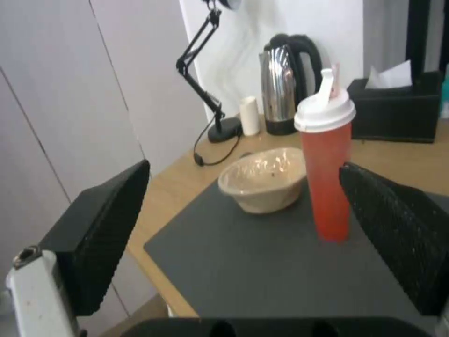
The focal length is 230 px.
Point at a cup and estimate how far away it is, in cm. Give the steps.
Position in the image: (248, 104)
Endpoints: (240, 117), (258, 114)
Apparent span = sqrt((258 - 240)^2 + (117 - 114)^2) = 18 px
Actual span ≈ 6.5 cm
Depth = focal length * actual span / apparent span = 230 * 6.5 / 18 = 83.1 cm
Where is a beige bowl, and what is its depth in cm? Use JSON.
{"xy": [255, 191], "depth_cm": 47.4}
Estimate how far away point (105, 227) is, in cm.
8.3
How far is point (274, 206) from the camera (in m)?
0.50
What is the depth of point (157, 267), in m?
0.48
